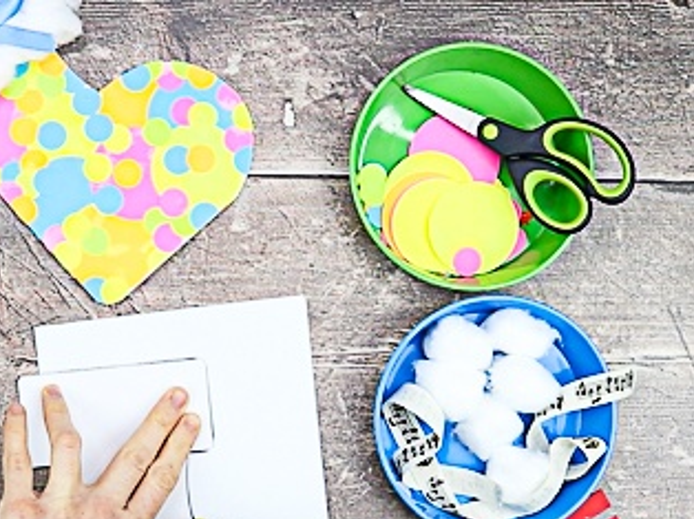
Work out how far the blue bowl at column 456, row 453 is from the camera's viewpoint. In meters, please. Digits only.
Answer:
1.329
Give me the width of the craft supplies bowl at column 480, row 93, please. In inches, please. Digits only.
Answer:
7.0
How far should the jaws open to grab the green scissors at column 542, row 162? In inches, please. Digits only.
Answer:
2.8
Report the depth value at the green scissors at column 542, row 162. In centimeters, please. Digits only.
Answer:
131.2
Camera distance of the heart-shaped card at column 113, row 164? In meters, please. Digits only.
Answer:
1.355
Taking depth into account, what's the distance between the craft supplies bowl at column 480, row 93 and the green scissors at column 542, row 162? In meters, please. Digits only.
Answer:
0.083
